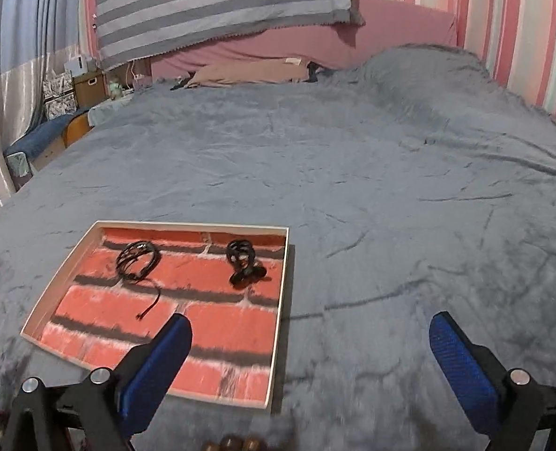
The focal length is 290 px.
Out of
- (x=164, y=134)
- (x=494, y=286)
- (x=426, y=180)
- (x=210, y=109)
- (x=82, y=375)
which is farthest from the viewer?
(x=210, y=109)

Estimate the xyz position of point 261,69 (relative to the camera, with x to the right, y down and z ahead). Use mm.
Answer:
(-110, -872, 1460)

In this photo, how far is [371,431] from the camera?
0.20m

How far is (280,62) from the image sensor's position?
1499mm

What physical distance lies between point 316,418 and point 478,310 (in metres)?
0.22

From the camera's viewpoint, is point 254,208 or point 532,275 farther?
point 254,208

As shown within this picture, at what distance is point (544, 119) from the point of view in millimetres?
646

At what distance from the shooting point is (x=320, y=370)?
26.0 cm

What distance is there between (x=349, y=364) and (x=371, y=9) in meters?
1.87

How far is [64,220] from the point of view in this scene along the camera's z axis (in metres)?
0.50

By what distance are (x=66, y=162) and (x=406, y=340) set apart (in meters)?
1.01

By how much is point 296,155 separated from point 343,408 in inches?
21.03

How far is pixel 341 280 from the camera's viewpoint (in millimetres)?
354

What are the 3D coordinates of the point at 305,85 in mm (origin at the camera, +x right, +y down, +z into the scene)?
(117, -660, 1245)

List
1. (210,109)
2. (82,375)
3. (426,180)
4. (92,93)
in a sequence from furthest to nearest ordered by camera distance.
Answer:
(92,93)
(210,109)
(426,180)
(82,375)

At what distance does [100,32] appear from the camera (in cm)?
140.2

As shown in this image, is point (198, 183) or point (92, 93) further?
point (92, 93)

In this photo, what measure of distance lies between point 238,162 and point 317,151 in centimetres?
18.5

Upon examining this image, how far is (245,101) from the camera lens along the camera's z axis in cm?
105.3

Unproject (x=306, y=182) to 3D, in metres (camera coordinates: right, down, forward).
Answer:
(0.053, -0.083, 0.549)

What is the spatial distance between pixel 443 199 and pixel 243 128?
0.57 meters

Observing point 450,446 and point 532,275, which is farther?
point 532,275

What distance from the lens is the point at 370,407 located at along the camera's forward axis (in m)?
0.22
